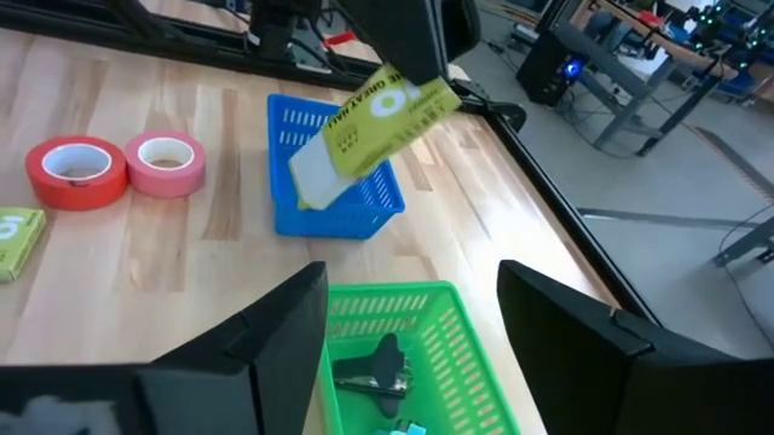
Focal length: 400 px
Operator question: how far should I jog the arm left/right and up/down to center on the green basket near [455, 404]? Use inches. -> right by 1.5 / down by 6.6
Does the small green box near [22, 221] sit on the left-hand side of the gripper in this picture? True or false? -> True.
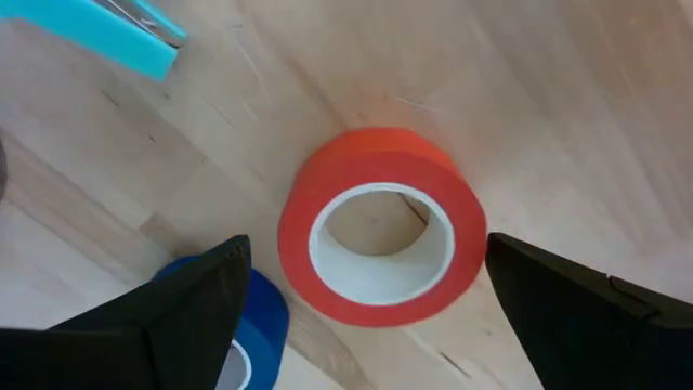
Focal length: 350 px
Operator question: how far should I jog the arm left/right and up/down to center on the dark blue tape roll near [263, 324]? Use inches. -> left by 1.5 / down by 1.2
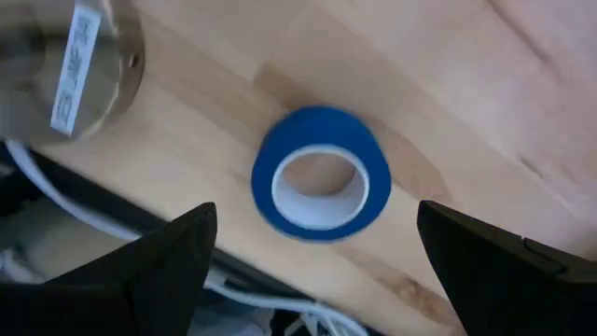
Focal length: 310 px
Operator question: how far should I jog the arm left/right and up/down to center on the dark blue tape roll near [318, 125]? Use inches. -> left by 0.1 / up by 1.0
